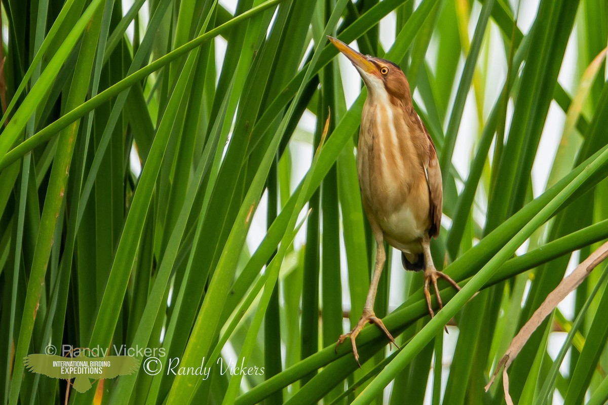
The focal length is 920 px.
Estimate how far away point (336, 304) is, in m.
0.621
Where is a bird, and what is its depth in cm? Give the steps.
Location: (395, 179)
Endpoints: (381, 58), (395, 345)
Span in pixels = √((395 − 381)² + (345 − 58)²) = 287 px
True span ≈ 23.0 cm
Depth = focal length × true span ÷ span in pixels = 920 × 23.0 ÷ 287 = 73.7 cm
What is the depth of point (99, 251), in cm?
56.5
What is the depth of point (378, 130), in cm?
73.0
